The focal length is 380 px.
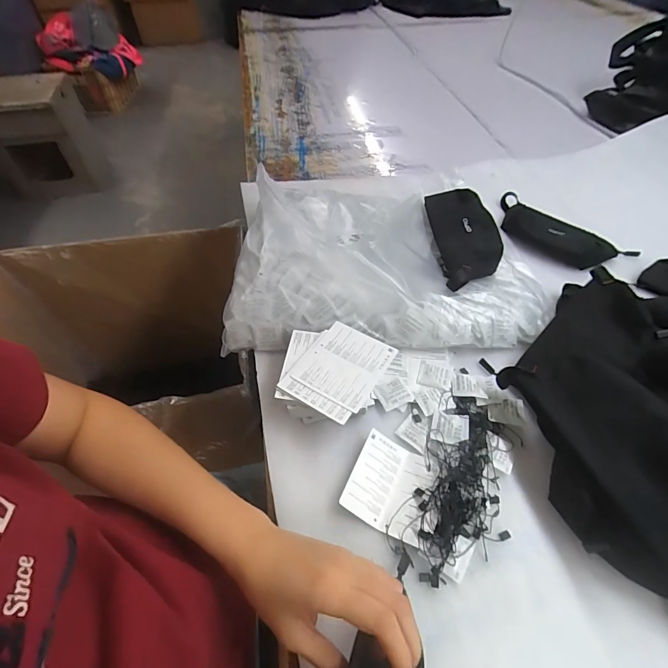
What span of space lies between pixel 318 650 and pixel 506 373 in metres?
0.337

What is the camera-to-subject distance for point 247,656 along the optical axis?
0.305 metres

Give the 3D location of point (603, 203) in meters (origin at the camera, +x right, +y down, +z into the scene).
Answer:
(0.631, -0.305, 0.900)

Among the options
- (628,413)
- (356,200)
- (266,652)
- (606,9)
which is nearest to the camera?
(266,652)

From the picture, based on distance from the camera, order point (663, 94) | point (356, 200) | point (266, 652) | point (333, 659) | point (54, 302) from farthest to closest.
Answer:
point (54, 302)
point (663, 94)
point (356, 200)
point (266, 652)
point (333, 659)

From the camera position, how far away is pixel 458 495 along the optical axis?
1.281 ft

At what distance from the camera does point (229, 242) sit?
1.002m

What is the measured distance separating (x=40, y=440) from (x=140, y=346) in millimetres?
969

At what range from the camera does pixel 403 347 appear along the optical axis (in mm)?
508

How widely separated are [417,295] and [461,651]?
1.223 ft

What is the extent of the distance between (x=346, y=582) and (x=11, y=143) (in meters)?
2.704

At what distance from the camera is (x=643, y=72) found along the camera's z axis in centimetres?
93.4

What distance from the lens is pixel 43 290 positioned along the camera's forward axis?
100.7 cm

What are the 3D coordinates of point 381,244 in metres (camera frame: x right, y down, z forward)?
(0.064, -0.121, 0.523)

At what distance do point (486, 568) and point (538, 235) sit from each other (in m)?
0.528

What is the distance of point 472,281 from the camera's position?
22.23 inches

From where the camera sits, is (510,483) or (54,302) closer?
(510,483)

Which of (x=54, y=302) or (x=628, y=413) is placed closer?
(x=628, y=413)

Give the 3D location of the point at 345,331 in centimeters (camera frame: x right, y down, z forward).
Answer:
(1.4, -0.3, 48.8)

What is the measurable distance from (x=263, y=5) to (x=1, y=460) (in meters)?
1.964

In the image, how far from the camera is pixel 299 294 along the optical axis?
50.8 centimetres

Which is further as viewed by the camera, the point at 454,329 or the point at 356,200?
the point at 356,200

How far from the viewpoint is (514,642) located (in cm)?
33.4
